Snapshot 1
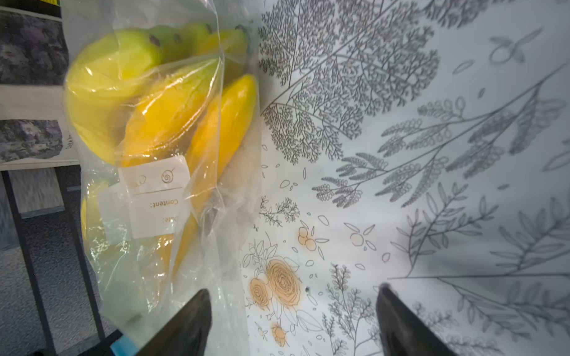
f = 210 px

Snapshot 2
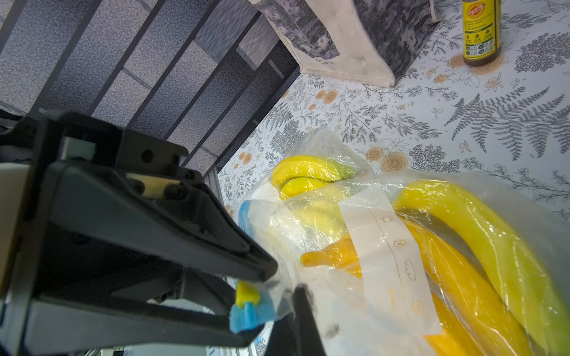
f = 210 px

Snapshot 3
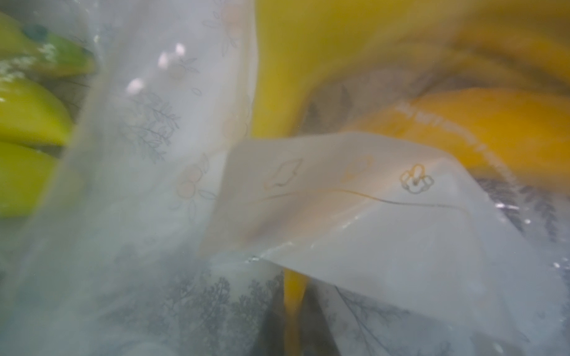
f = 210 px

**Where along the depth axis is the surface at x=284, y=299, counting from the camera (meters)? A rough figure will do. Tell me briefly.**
Roughly 0.09 metres.

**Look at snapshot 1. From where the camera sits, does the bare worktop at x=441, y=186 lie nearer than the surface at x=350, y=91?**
Yes

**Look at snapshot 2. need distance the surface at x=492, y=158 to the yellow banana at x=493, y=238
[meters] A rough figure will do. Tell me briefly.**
~0.15 metres

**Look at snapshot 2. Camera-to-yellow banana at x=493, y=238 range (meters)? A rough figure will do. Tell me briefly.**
Its depth is about 0.17 metres.

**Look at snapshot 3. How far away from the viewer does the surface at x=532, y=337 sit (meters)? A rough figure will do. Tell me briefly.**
It's 0.08 metres away.

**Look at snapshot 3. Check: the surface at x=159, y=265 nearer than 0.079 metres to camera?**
No

